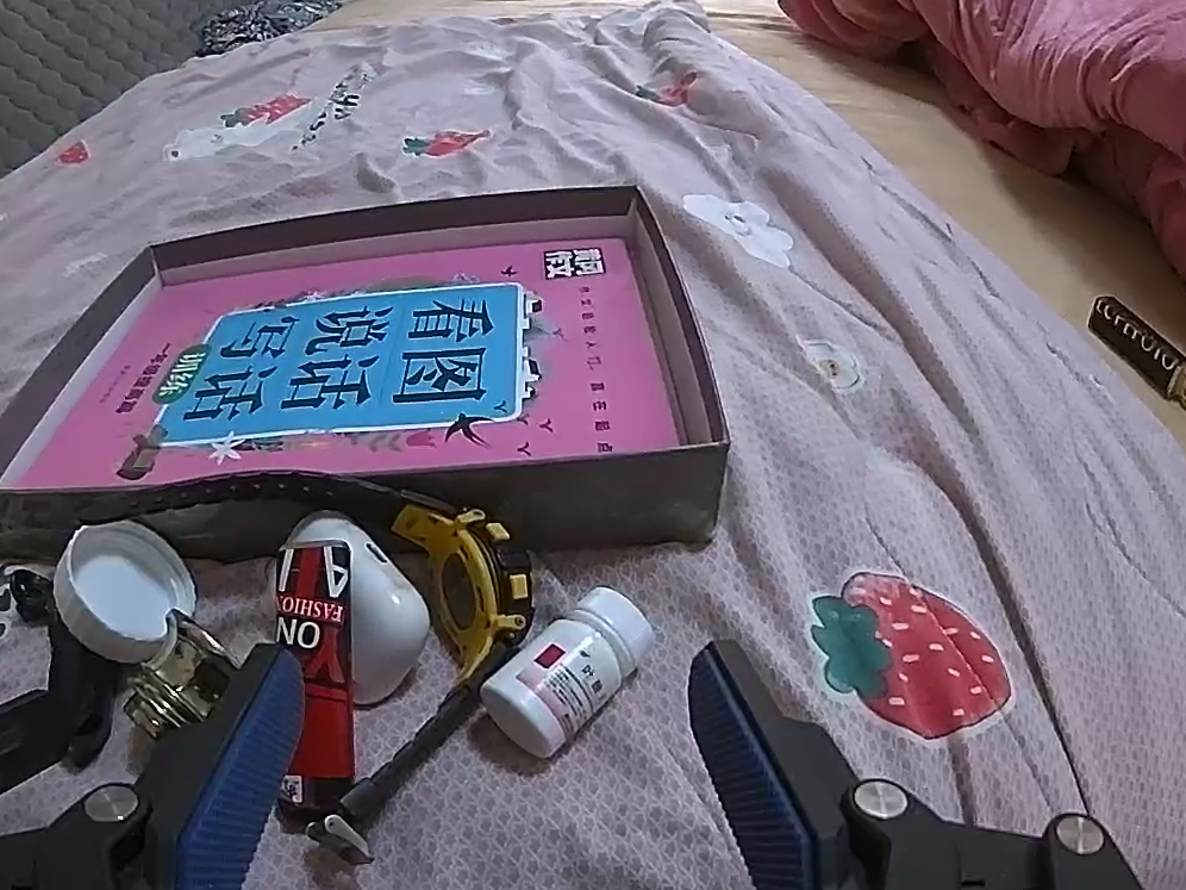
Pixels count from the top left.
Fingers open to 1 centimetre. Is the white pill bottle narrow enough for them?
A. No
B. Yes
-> A
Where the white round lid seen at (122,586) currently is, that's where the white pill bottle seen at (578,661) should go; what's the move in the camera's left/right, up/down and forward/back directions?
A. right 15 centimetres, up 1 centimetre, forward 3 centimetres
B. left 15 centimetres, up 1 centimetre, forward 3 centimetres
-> B
